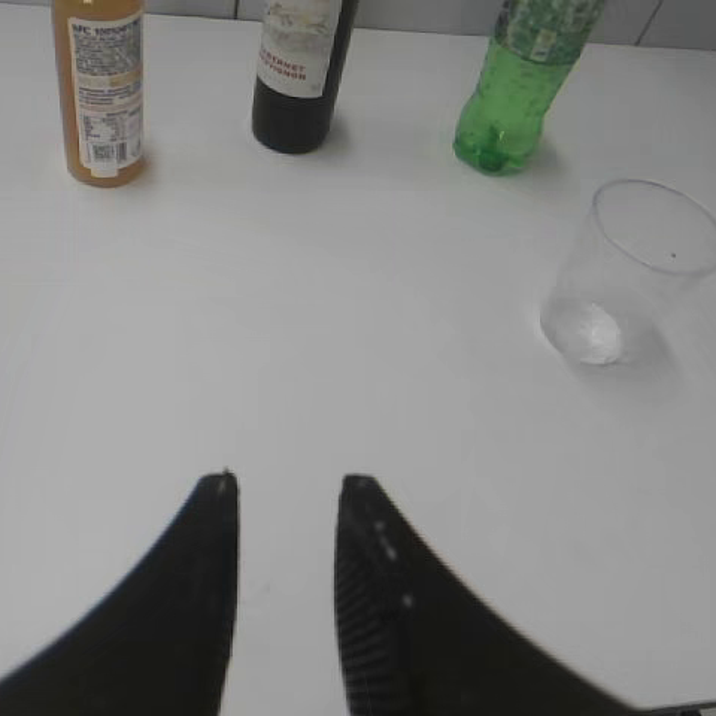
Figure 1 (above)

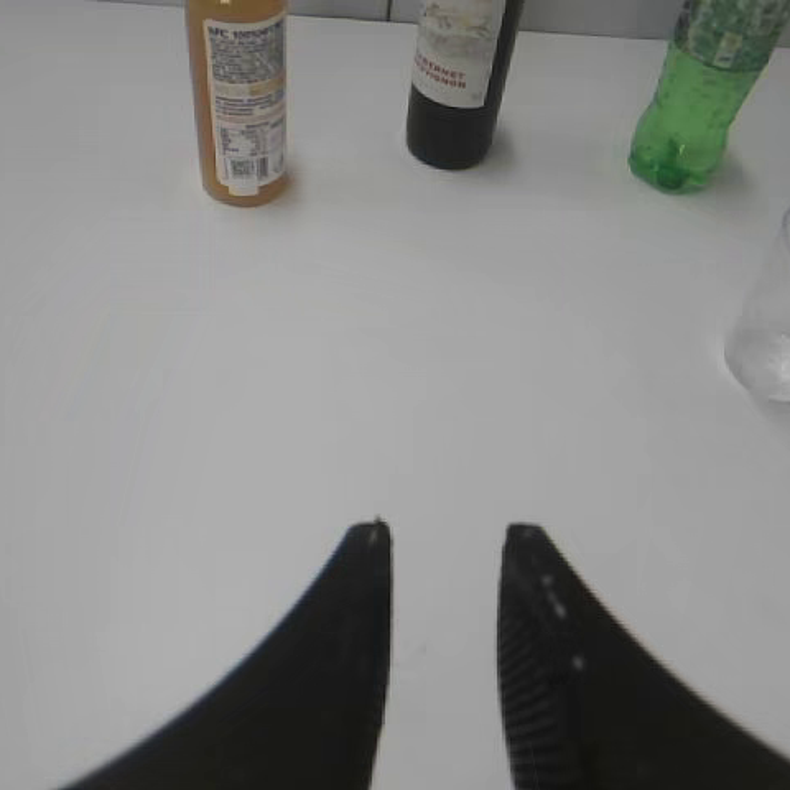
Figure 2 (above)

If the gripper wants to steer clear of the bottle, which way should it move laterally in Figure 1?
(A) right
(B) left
(B)
